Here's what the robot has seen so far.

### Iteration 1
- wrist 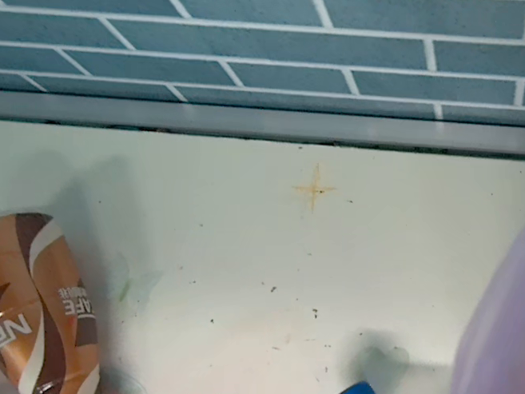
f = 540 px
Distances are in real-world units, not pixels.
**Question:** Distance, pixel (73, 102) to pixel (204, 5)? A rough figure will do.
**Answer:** Looks like 20 cm.

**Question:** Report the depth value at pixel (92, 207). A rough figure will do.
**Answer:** I'd say 48 cm.


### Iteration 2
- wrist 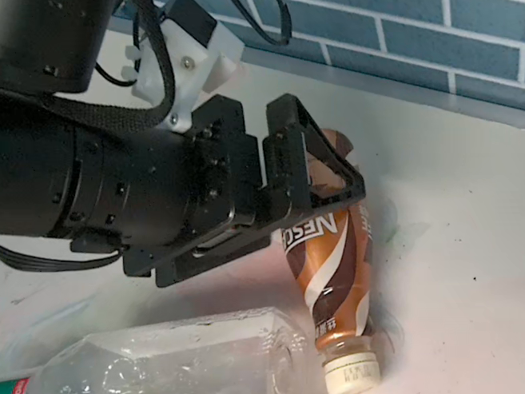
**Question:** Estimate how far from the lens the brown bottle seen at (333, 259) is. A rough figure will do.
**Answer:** It's roughly 34 cm from the lens.

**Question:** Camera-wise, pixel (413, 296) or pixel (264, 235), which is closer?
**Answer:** Pixel (264, 235).

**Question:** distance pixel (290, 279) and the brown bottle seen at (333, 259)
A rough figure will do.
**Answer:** It's about 7 cm.

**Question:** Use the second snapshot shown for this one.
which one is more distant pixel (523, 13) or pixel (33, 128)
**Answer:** Looks like pixel (523, 13).

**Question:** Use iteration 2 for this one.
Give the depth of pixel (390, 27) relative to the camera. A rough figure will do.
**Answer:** 45 cm, roughly.

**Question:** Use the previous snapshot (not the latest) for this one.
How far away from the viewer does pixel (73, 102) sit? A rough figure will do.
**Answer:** Depth: 54 cm.

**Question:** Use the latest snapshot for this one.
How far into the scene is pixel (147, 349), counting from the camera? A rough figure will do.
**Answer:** Close to 34 cm.

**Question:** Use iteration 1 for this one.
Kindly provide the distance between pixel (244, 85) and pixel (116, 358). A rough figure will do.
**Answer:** About 21 cm, straight-line.

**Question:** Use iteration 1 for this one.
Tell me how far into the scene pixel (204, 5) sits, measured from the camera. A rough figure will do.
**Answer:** Maybe 38 cm.

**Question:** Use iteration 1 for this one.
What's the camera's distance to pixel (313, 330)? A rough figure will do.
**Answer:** Roughly 39 cm from the viewpoint.

